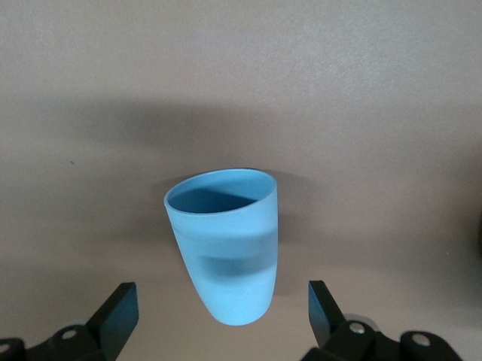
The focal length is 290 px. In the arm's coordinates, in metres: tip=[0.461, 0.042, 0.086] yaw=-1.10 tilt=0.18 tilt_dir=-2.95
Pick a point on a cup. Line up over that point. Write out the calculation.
Cup: pixel (233, 266)
Spot straight below the gripper: (228, 255)
Gap right in the image ≈ 0.003 m
Gap up in the image ≈ -0.009 m
Image right, in the arm's axes = (cos(yaw), sin(yaw)) = (cos(-1.10), sin(-1.10)) = (0.454, -0.891)
Image up, in the arm's axes = (-sin(yaw), cos(yaw)) = (0.891, 0.454)
Move = gap right × image right + gap up × image up = 0.003 × (0.454, -0.891) + (-0.009) × (0.891, 0.454) = (-0.007, -0.007) m
New position = tip + move = (0.461, 0.042) + (-0.007, -0.007) = (0.454, 0.035) m
Length of the move = √((-0.007)² + (-0.007)²) = 0.010 m
Lined up before the move (within 0.02 m)? 0.010 < 0.02, so yes
